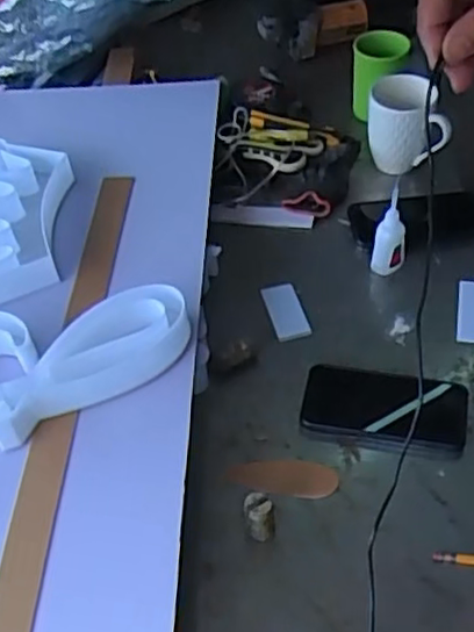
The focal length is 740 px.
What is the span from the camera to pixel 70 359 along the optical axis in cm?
70.7

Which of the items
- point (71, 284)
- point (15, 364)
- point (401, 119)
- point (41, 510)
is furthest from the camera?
point (401, 119)

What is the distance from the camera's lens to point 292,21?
1.166m

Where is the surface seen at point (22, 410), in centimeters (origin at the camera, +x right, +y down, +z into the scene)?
(-19.7, 8.8, 67.7)

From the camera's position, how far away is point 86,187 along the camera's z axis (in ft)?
3.083

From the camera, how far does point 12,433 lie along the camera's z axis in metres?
0.672

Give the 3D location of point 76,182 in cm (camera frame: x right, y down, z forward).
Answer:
(-20.0, -16.3, 94.2)

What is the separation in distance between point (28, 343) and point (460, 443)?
43.8cm

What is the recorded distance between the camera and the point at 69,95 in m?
1.079

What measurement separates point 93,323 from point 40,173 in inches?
12.20

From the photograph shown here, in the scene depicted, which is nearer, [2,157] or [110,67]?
[2,157]

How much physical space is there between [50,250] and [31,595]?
380mm

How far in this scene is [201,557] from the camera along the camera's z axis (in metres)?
0.657

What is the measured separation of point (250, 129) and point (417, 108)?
0.225 m

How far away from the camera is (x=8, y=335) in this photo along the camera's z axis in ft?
2.428

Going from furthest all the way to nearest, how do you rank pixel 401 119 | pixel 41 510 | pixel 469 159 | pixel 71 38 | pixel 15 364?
1. pixel 469 159
2. pixel 71 38
3. pixel 401 119
4. pixel 15 364
5. pixel 41 510

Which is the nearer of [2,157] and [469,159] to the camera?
[2,157]

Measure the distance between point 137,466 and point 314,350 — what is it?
9.42 inches

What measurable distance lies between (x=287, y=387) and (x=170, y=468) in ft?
0.534

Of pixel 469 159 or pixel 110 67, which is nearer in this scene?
pixel 110 67

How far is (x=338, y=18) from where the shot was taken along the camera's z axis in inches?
47.05

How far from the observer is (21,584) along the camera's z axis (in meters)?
0.629

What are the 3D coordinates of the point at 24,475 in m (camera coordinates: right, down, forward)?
(-0.196, 0.148, 0.676)
